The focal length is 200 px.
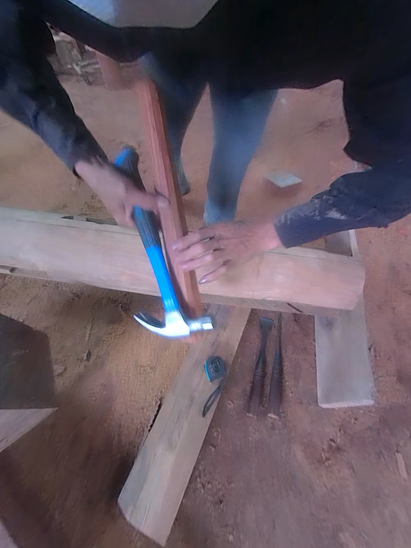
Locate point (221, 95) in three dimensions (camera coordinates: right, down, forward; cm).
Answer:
(4.0, -43.9, 48.5)

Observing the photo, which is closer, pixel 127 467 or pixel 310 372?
pixel 127 467

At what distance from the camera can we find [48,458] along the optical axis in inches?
23.86

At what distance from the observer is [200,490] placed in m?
0.561

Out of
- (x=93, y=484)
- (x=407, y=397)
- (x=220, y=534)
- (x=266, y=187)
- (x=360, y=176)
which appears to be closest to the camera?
(x=360, y=176)

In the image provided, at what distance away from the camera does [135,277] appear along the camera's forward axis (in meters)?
0.610

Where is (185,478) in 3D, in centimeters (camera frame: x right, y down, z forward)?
(-5.0, 51.2, 49.2)

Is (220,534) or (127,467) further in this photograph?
(127,467)

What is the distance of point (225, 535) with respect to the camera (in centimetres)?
51.4

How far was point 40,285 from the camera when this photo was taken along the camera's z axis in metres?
0.921

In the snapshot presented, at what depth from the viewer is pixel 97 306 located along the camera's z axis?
87.1 centimetres

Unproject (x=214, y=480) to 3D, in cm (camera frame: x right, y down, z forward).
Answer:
(2.5, 59.9, 57.1)

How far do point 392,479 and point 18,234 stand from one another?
4.415ft

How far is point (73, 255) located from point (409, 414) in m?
1.203

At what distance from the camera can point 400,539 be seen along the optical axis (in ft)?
1.690

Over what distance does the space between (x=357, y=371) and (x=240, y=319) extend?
346 millimetres

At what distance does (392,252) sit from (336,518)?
1120 millimetres

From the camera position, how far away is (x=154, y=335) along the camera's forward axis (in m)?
0.796

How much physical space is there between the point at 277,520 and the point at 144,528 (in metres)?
0.350

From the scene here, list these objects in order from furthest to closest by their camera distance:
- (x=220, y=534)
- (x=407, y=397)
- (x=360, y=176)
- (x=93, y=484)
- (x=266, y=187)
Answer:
(x=266, y=187) → (x=407, y=397) → (x=93, y=484) → (x=220, y=534) → (x=360, y=176)

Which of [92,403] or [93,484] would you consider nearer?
[93,484]

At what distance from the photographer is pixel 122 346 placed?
77.8 cm

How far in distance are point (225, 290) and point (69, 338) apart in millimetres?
677
